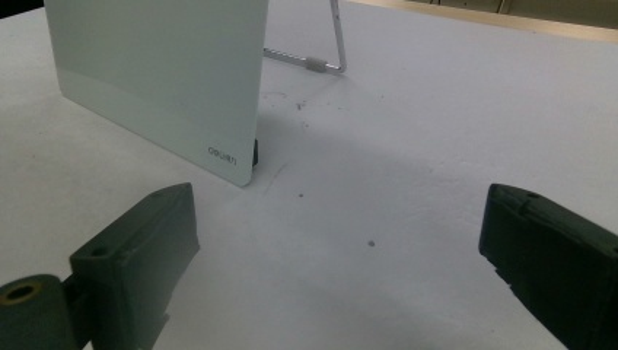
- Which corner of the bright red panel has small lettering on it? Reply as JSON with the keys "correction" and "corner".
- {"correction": "The panel is pale whitish-grey, not bright red.", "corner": "lower right"}
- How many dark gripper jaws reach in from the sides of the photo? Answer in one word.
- Two
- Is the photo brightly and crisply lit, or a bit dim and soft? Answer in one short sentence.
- The photo is a bit dim and soft.
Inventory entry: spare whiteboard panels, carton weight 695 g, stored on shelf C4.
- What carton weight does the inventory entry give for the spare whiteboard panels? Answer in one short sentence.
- The entry gives a carton weight of 695 g.
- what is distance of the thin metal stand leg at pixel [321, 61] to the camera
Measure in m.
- 0.271 m
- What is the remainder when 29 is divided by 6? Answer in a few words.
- The remainder is 5.
